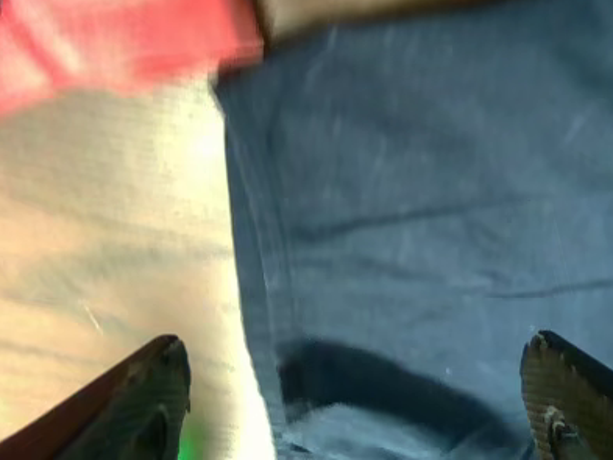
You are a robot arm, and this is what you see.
Along the gripper's own axes, the coral-red cloth garment located at x=122, y=14 is offset from the fingertips by 0.074 m left, 0.049 m up and 0.097 m forward.
Measured sideways from the fingers, the position of the black cloth garment located at x=551, y=161 is 0.079 m right.
